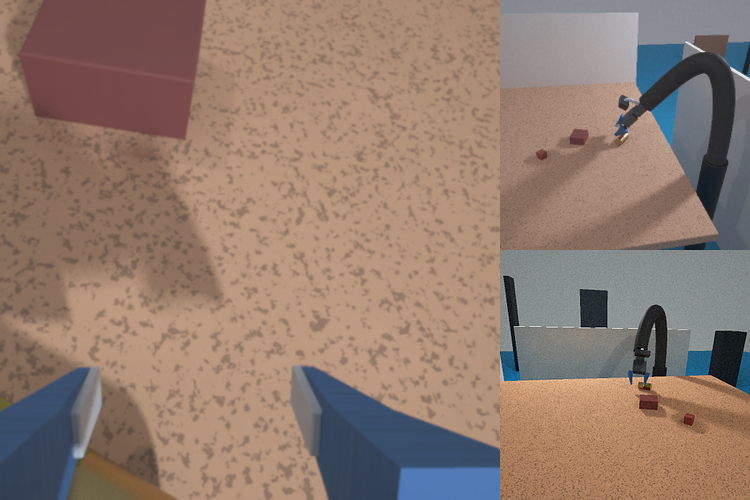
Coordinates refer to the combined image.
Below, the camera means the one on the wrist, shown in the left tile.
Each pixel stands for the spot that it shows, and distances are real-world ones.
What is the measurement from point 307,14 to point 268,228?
151 millimetres

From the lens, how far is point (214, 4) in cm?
25.9

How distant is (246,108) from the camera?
0.224m

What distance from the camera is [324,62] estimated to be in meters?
0.252

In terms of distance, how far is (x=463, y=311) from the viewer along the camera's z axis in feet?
0.635

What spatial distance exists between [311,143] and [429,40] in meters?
0.118

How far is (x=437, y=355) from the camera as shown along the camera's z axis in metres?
0.181

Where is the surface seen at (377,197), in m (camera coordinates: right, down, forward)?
(0.056, -0.024, 0.213)

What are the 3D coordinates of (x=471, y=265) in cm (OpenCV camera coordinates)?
(9.2, 0.6, 20.6)

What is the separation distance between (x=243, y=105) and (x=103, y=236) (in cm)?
9.9

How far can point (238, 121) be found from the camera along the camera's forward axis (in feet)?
0.719

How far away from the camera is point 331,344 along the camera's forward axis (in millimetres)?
174

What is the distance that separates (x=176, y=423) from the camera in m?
0.148

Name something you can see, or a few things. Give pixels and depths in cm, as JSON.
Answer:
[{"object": "block", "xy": [115, 62], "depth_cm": 17.4}]
